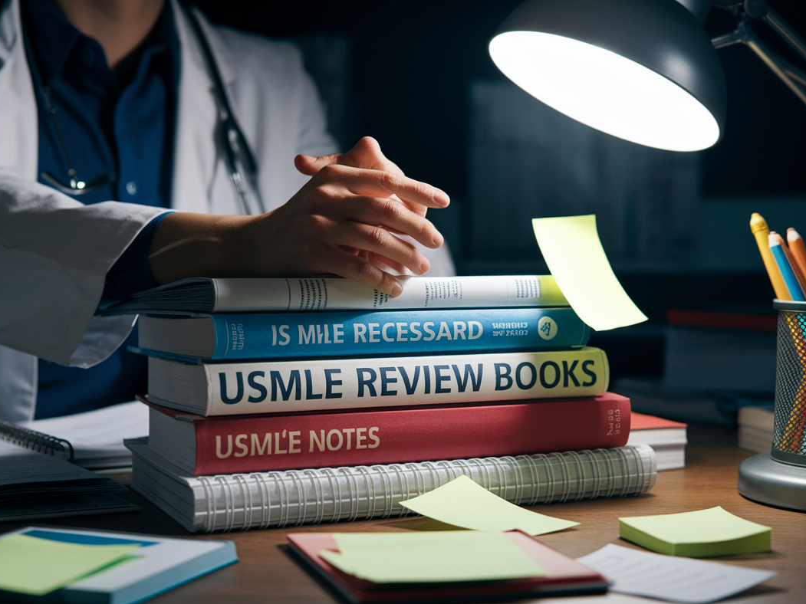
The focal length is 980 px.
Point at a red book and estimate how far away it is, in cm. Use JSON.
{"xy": [386, 435], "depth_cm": 55.5}
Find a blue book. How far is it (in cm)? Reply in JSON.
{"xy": [358, 335], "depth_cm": 56.0}
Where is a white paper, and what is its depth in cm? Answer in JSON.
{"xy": [672, 575], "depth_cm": 46.0}
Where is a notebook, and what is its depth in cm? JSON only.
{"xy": [376, 486], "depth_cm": 53.9}
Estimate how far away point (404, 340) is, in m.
0.57
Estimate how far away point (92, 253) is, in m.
0.68
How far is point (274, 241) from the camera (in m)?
0.60
